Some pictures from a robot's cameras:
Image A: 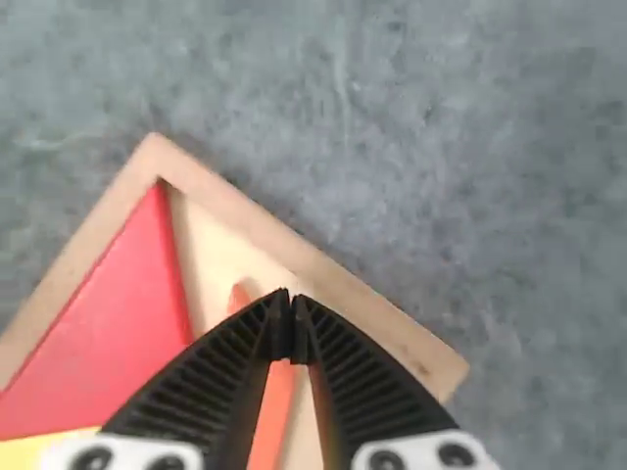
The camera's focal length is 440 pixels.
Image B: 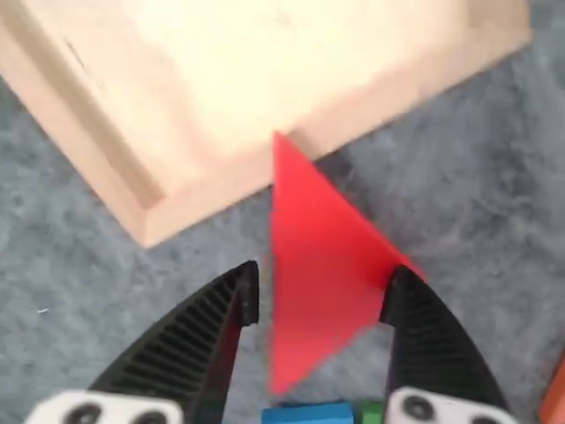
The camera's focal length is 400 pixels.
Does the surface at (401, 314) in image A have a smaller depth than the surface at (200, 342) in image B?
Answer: no
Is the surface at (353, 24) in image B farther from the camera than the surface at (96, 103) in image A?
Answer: no
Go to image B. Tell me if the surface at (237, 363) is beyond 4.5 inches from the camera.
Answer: yes
